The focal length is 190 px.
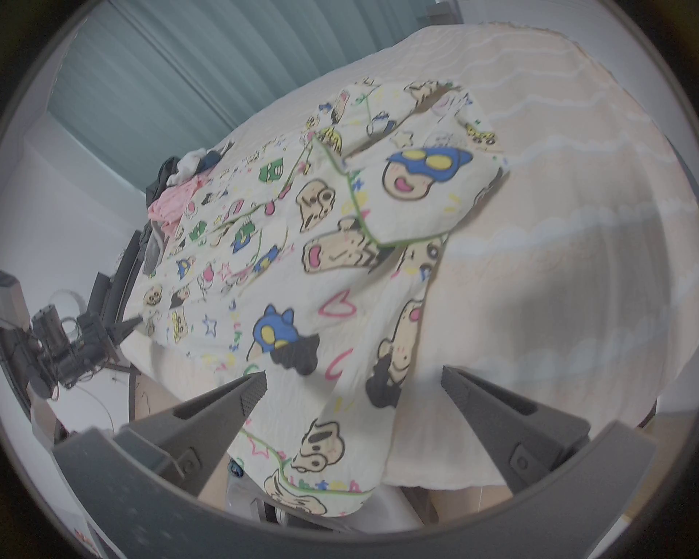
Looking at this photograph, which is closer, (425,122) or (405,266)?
(405,266)

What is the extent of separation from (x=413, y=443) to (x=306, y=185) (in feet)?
0.683

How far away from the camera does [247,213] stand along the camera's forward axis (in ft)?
0.731

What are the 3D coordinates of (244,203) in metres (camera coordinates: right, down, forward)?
(-0.159, -0.115, 0.251)

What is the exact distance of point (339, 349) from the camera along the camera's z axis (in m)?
0.109

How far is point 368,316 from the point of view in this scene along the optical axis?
0.353 feet

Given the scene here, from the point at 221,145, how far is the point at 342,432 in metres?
1.395

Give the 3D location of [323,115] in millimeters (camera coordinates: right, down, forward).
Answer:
(-43, -275, 252)

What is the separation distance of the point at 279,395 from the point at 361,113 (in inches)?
11.37

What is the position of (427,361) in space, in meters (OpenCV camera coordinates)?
(0.041, 0.043, 0.090)

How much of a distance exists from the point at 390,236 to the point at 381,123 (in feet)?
0.463

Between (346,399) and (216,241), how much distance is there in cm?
26.4

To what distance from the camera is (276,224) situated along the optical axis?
0.591 feet

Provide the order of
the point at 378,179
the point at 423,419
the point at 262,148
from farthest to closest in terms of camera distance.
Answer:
1. the point at 262,148
2. the point at 378,179
3. the point at 423,419

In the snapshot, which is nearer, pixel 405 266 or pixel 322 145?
pixel 405 266

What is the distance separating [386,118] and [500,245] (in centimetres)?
16.6

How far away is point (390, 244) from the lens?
10.6 centimetres

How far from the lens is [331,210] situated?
0.144 meters

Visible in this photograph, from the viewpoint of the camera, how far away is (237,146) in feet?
1.800

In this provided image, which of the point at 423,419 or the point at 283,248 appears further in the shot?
the point at 283,248

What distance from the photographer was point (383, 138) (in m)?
0.160

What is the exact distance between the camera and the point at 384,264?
4.19 inches

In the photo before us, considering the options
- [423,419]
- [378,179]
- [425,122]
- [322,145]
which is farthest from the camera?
[322,145]
